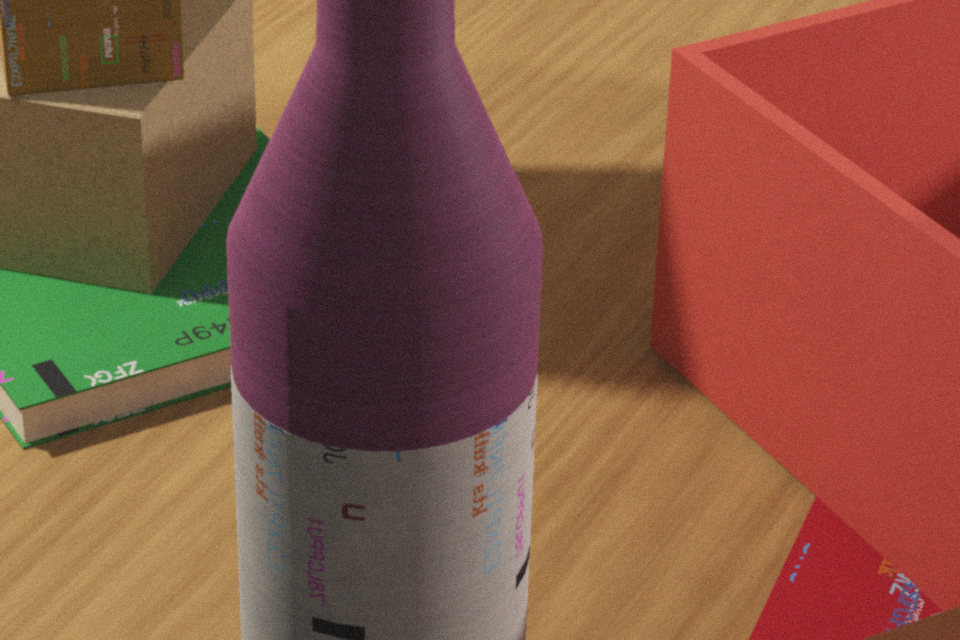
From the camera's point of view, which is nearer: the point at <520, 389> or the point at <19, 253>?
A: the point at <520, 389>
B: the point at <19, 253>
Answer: A
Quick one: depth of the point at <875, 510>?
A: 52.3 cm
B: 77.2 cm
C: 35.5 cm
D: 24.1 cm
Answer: B
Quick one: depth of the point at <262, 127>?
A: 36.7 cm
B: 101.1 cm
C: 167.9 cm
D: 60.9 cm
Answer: B
